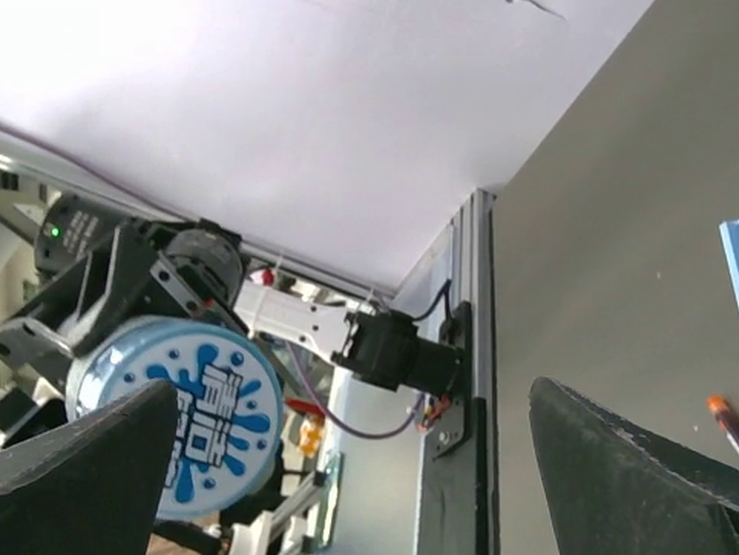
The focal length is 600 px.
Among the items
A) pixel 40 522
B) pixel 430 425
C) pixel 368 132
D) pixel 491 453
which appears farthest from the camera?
pixel 368 132

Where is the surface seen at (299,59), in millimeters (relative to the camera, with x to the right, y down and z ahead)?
(-91, -284, 794)

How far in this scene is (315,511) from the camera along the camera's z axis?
3.506 feet

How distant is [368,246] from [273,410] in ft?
2.71

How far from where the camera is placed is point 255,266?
1053 millimetres

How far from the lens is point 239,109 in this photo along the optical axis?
0.86 meters

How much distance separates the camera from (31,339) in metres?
0.28

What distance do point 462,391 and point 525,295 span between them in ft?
0.43

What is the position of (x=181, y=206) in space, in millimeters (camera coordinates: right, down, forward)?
(-317, -120, 1018)

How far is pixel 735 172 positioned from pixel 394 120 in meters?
0.50

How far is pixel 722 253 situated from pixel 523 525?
0.27 meters

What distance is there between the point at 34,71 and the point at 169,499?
2.848 ft

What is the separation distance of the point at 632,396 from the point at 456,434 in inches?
10.13

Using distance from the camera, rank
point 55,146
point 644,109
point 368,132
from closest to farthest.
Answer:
point 644,109
point 368,132
point 55,146

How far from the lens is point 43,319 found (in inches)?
10.89

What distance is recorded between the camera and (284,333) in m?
0.67

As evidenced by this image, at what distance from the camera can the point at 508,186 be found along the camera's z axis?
81.7 centimetres

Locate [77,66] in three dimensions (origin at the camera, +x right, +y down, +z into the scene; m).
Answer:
(-0.407, -0.293, 0.844)

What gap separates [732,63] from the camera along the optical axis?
0.47m

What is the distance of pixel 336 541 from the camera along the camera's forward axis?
94.0cm

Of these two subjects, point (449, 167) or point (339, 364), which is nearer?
point (339, 364)

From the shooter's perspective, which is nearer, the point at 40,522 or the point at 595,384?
the point at 40,522

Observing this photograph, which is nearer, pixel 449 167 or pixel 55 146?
pixel 449 167
